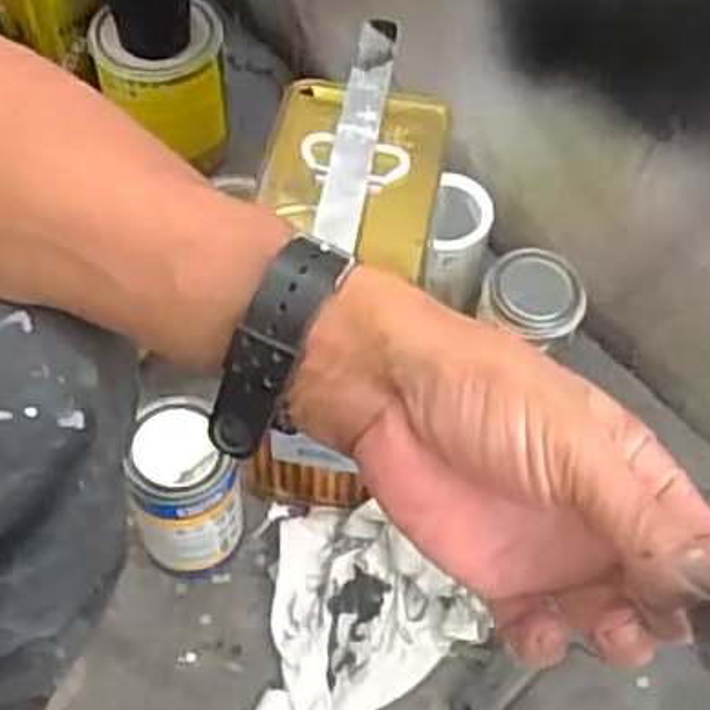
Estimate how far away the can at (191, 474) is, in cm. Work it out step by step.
Opposite edges: (173, 397), (197, 574)
Actual size ≈ 11.7 cm
Size in pixels = √((197 - 173)² + (574 - 397)²) = 179 px
Focal length ≈ 1040 px
Distance = focal length · actual size / size in pixels = 1040 · 11.7 / 179 = 68.0 cm
